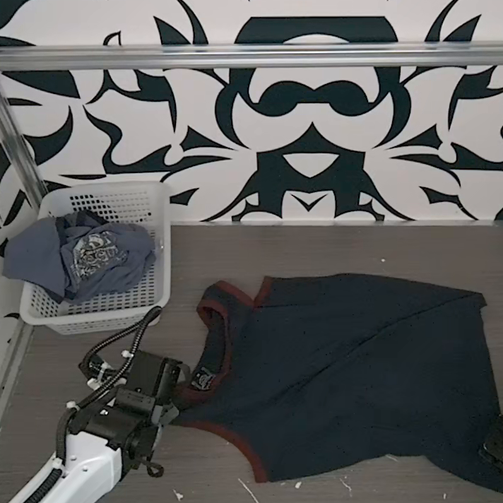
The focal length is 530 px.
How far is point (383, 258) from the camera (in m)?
1.174
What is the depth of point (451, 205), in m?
1.250
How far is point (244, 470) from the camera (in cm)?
87.9
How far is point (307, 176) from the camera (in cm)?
119.2
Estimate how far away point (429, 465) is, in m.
0.871
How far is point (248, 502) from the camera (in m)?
0.848
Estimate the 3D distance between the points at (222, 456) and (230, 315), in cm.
25.1
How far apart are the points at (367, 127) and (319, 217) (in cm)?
25.5
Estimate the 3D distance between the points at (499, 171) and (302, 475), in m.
0.771
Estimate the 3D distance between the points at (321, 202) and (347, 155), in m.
0.135
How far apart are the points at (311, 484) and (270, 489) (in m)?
0.067
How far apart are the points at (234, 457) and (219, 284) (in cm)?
33.0
